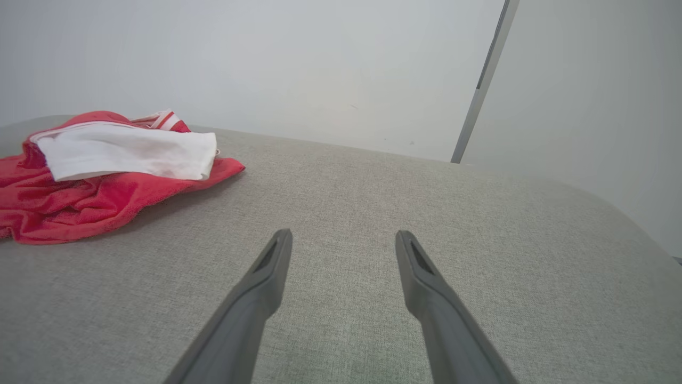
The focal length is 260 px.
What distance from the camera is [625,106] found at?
55.0cm

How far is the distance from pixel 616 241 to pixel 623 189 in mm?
553

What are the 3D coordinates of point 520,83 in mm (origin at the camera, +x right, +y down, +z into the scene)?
(395, -284, 572)

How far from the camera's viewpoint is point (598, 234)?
298 mm

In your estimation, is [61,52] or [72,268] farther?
[61,52]

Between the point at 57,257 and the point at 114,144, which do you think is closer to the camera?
the point at 57,257

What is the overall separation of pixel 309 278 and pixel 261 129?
0.584 m

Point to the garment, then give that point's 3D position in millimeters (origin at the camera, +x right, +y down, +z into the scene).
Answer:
[107,180], at (-209, -28, 227)

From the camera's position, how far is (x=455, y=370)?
2.34 inches

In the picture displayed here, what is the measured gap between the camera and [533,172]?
2.214 feet

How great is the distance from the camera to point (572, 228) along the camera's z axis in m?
0.299

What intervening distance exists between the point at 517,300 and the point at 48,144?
15.94 inches

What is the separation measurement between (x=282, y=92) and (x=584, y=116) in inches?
27.51

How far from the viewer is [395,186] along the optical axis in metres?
0.325

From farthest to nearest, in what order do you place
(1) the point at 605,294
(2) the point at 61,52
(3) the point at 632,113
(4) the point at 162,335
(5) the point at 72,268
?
(2) the point at 61,52 > (3) the point at 632,113 > (1) the point at 605,294 > (5) the point at 72,268 > (4) the point at 162,335

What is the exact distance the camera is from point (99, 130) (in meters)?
0.228

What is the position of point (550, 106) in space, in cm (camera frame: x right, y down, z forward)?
(47.5, -23.9, 58.5)

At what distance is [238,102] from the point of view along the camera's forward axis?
2.164 feet
